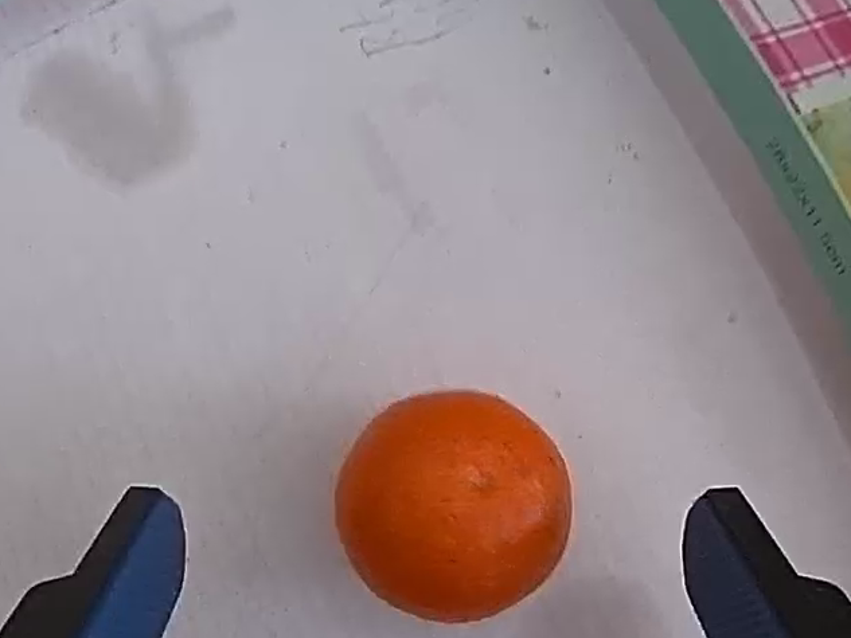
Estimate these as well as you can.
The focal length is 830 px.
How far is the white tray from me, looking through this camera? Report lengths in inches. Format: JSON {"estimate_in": 5.7}
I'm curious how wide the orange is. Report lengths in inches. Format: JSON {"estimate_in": 1.4}
